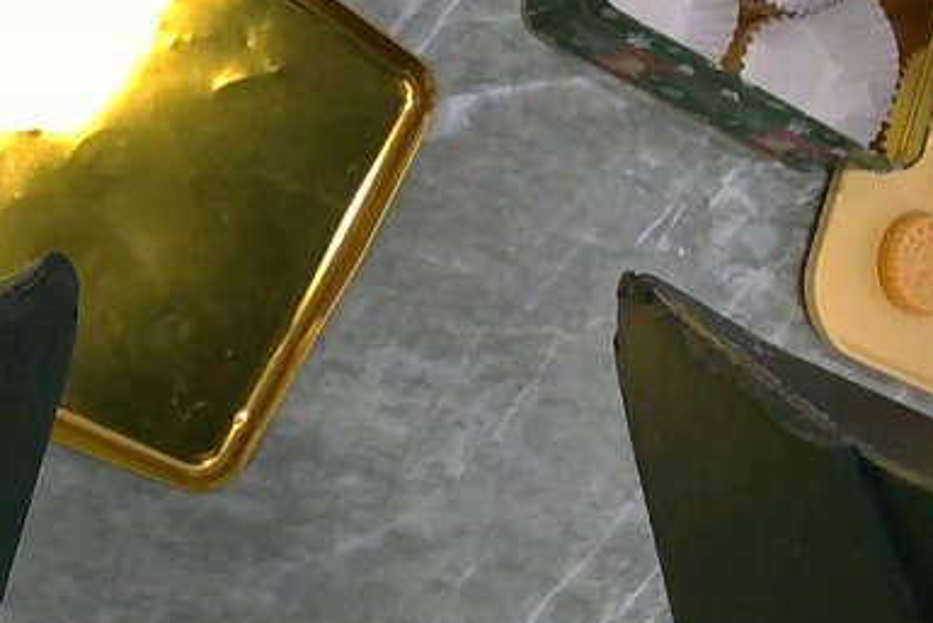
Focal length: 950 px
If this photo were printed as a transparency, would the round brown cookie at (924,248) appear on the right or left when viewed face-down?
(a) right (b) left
b
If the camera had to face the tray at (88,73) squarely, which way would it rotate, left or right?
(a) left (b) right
a
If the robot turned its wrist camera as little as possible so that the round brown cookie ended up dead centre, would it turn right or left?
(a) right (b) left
a
